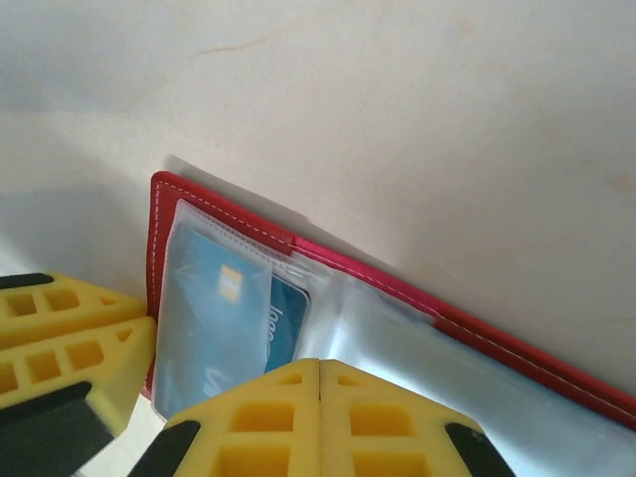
**which one is more distant the spot at 512,242 or the spot at 263,283**
the spot at 263,283

**Of the two, the spot at 233,371 and the spot at 418,266, which is closest to the camera?**
the spot at 418,266

**Range to the spot at 634,327? Answer in cm. Round it. Say it as you would aloud.**
eight centimetres

**What's the camera depth reading for the spot at 529,205? Answer in cm. Round it. Say it as you would aloud.**
eight centimetres

**How far into the scene is the spot at 527,432, counting from the camera? Answer in cm. Round it. Say it as you would aloud.**
nine centimetres

**Checking: how far is the spot at 634,327 from the spot at 512,242? Answer in cm. Round it. Say it as you would aloud.**
three centimetres

**How far apart, point to point, are the spot at 529,205 and the spot at 263,283? Answer in cm. Round it. Say it as you would aloud.**
seven centimetres

**How far do you reckon the spot at 418,266 is from the spot at 233,371? Answer in cm. Round it. Say it as you would aloud.**
seven centimetres

